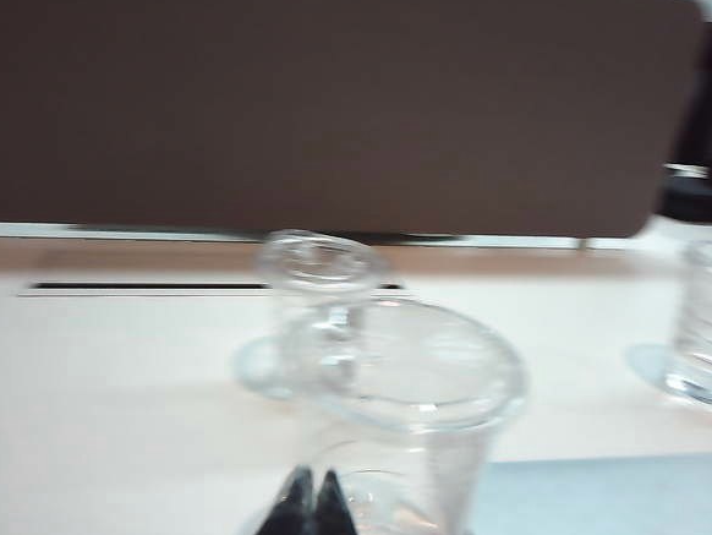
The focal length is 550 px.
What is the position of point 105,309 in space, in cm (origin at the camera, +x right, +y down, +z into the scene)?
(-23.9, 4.0, 54.1)

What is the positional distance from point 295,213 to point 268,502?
437mm

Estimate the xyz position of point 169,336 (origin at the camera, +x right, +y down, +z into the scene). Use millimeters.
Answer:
(-167, 61, 504)

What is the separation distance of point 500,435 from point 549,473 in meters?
0.06

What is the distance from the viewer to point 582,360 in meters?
0.52

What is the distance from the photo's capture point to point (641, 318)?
62.3 centimetres

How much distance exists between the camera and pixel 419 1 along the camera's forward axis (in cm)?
62.3

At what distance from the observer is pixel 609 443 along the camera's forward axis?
411 mm

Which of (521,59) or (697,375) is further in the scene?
(521,59)

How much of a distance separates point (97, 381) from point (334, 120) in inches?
15.48

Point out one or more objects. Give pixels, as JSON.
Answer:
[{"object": "cup", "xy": [404, 427]}]

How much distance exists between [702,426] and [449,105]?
1.441 ft

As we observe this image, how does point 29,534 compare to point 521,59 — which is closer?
point 29,534

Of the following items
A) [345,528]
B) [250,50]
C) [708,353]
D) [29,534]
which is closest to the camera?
[345,528]

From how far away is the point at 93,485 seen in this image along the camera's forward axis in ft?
1.10

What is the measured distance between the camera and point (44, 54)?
588mm

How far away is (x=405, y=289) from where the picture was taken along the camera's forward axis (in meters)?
0.65

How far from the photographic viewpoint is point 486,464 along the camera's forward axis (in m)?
0.35
